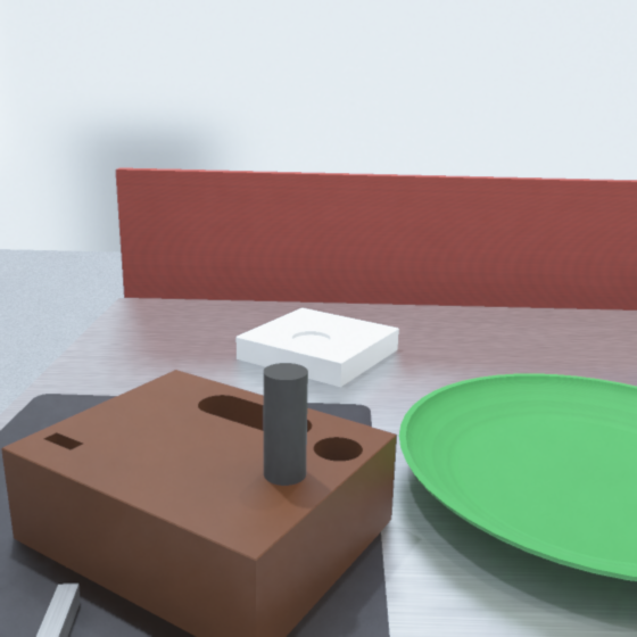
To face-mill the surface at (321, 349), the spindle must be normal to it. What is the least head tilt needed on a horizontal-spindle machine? 86°
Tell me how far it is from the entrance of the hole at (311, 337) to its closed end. 0.4 centimeters
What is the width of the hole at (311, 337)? 3.6 centimeters
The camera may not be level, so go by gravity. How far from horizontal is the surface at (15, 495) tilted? 90°
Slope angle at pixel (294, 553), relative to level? 90°
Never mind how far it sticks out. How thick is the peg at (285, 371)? 2.1 centimeters
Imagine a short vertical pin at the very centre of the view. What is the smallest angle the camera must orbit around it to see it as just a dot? 72°
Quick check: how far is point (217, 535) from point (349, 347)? 33.4 centimeters
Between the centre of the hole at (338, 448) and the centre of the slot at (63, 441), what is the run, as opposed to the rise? 14.6 centimeters
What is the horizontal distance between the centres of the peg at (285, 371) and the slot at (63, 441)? 12.3 centimeters
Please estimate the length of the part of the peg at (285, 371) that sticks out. 5.5 centimeters
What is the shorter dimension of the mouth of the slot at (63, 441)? 0.9 centimeters
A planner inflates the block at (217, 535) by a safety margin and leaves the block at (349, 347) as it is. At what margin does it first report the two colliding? 15.0 centimeters
